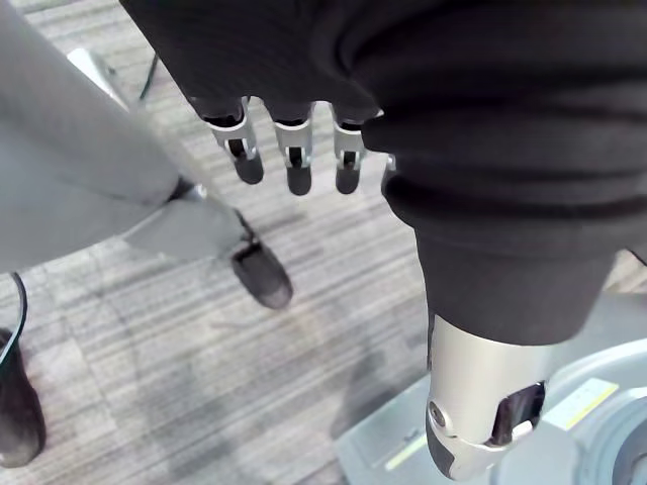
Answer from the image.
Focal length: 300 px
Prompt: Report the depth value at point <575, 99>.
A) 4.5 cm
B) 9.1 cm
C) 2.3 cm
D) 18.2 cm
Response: A

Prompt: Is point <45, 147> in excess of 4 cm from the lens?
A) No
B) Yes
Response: B

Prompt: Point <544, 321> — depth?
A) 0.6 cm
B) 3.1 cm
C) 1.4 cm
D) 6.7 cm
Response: D

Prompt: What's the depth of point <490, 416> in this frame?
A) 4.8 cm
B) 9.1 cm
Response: B

